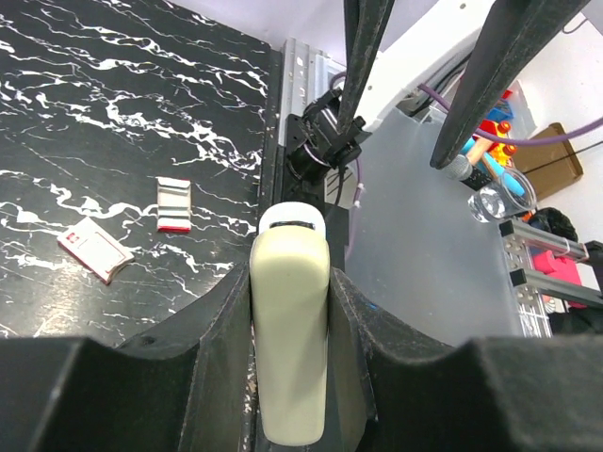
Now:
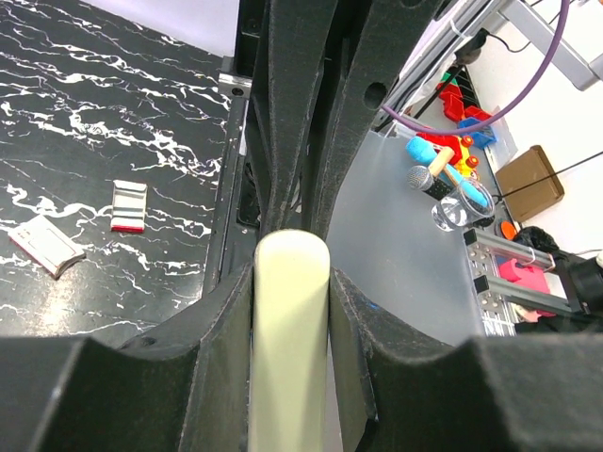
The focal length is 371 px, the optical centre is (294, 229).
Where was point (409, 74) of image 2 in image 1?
[454, 55]
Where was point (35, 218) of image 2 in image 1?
[82, 221]
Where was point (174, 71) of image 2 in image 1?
[208, 54]
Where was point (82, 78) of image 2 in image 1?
[116, 64]
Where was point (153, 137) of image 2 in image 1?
[192, 129]
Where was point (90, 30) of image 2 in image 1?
[120, 9]
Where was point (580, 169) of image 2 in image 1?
[602, 149]
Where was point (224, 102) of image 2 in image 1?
[261, 87]
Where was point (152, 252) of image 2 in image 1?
[199, 254]
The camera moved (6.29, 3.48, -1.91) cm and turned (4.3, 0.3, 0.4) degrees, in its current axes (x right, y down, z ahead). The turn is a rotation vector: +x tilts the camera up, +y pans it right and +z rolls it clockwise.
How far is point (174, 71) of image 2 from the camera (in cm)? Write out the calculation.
In image 1: (208, 54)
Lens distortion: small
With the camera's turn undone = (208, 54) rotated by (-4.3, -0.3, -0.4) degrees = (208, 87)
Parallax in x = 208 - 174 = 34 px
Pixels from centre = 208 - 294 = -86 px
Depth = (focal length * move right - pixels from centre * move ahead) / parallax = (371 * 6.29 - (-86) * (-1.91)) / 34 = (2333.59 - 164.26) / 34 = 2169.33 / 34 = 63.8 cm
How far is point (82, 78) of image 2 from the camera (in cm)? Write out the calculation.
In image 1: (116, 64)
Lens distortion: small
With the camera's turn undone = (116, 64) rotated by (-4.3, -0.3, -0.4) degrees = (118, 97)
Parallax in x = 118 - 82 = 36 px
Pixels from centre = 118 - 294 = -176 px
Depth = (focal length * move right - pixels from centre * move ahead) / parallax = (371 * 6.29 - (-176) * (-1.91)) / 36 = (2333.59 - 336.16) / 36 = 1997.43 / 36 = 55.5 cm
